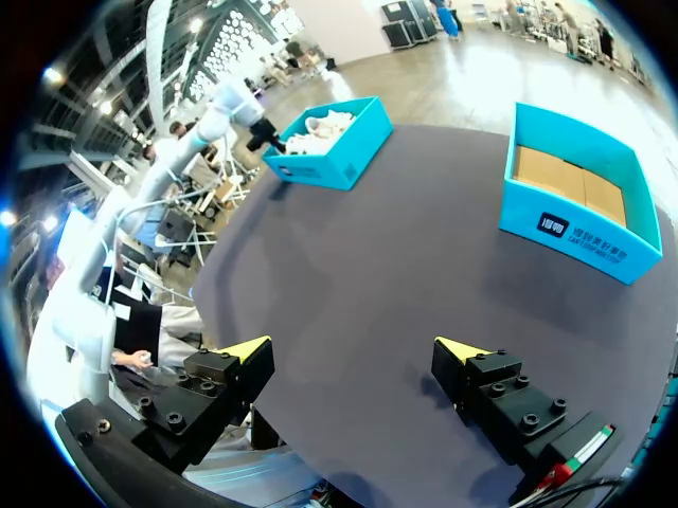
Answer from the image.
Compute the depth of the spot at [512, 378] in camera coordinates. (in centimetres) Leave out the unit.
6.1
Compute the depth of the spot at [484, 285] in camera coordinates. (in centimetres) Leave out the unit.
35.7
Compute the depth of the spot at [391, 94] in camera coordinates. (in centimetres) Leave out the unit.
234.3
